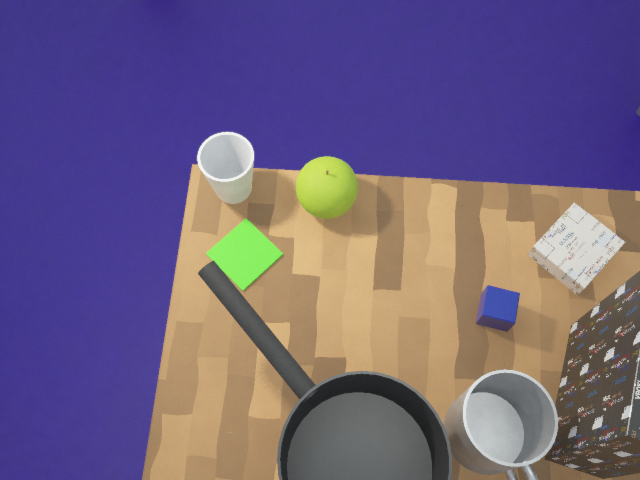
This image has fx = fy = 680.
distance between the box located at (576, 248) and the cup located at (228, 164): 44 centimetres
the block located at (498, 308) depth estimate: 78 centimetres
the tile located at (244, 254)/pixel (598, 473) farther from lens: the tile located at (244, 254)
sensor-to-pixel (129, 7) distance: 208 centimetres
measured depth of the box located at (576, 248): 82 centimetres
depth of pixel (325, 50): 202 centimetres
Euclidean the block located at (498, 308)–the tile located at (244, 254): 31 centimetres
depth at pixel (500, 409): 77 centimetres
